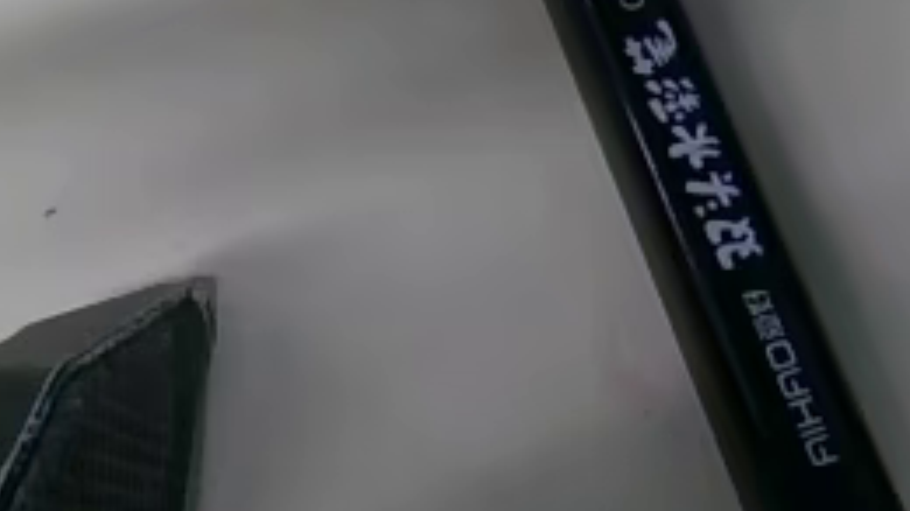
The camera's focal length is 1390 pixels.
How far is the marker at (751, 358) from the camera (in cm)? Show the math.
Physical size: about 1.1 cm
Edges: (693, 383), (822, 328)
Size in the image = sqrt((822 - 693)^2 + (383 - 328)^2) = 140 px
Depth = focal length * physical size / size in the image = 1390 * 1.1 / 140 = 10.9 cm
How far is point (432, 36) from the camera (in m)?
0.12
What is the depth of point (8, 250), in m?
0.11
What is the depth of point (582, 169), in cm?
12.0
